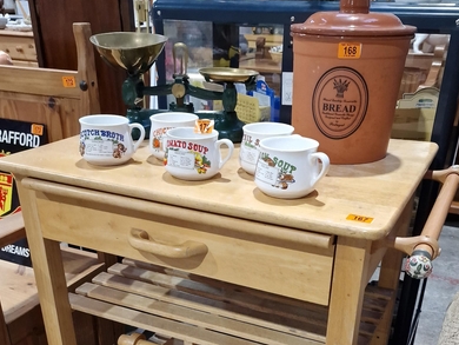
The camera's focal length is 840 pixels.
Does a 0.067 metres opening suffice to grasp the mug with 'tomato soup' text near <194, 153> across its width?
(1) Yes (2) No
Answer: 2
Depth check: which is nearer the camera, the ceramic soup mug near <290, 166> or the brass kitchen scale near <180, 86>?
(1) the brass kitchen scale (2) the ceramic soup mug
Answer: 2
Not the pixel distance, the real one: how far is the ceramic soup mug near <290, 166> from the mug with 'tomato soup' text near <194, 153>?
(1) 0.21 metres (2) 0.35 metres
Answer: 1
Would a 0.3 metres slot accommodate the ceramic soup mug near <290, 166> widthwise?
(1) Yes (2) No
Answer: 1
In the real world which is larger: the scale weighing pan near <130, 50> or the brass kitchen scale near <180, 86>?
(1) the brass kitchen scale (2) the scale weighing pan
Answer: 1
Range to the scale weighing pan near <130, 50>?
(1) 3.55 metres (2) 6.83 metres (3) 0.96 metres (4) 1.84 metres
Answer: 4
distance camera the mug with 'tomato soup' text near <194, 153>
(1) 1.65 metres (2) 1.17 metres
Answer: 1
